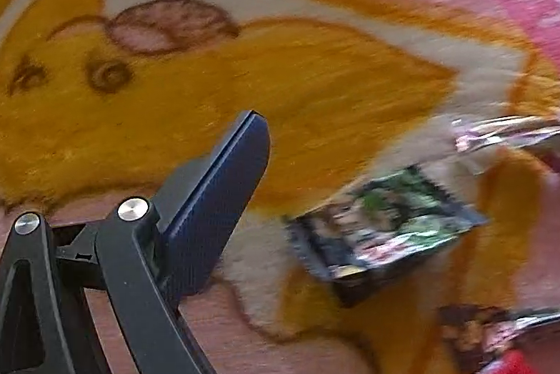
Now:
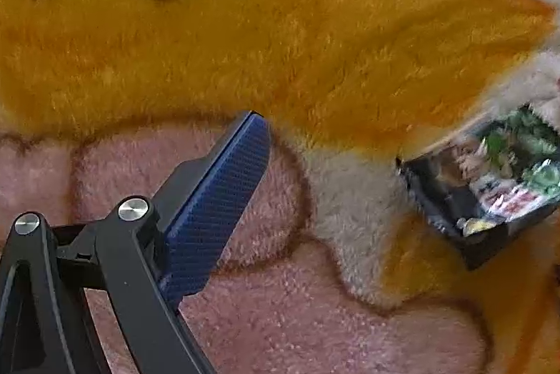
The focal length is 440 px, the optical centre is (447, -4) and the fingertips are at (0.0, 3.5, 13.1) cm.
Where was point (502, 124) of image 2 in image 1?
[381, 184]
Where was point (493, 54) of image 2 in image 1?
[388, 121]
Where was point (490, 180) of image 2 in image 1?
[367, 233]
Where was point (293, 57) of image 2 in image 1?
[207, 135]
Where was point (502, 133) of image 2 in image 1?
[381, 192]
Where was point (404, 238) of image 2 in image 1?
[297, 281]
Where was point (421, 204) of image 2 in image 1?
[302, 253]
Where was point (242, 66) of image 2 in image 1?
[167, 144]
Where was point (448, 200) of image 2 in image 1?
[324, 250]
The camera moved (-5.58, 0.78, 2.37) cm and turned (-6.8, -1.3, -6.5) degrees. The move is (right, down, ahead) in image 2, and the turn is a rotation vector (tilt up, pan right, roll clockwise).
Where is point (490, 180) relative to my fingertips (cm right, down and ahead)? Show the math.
In image 1: (367, 233)
Lens distortion: too large to triangulate
Depth ~ 15.2 cm
Right of the camera ~ 1.6 cm
Down from the camera ~ 6.8 cm
Offset = (right, down, depth) - fingertips = (1.6, 6.8, 15.2) - (0.0, 3.5, 13.1) = (1.6, 3.3, 2.1) cm
Would the fingertips close on that exact spot? no
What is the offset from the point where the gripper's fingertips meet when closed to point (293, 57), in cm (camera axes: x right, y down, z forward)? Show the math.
In image 1: (207, 135)
Lens distortion: too large to triangulate
Depth ~ 16.7 cm
Right of the camera ~ -6.2 cm
Down from the camera ~ 2.4 cm
Offset = (right, down, depth) - fingertips = (-6.2, 2.4, 16.7) - (0.0, 3.5, 13.1) = (-6.2, -1.1, 3.6) cm
Would the fingertips close on that exact spot? no
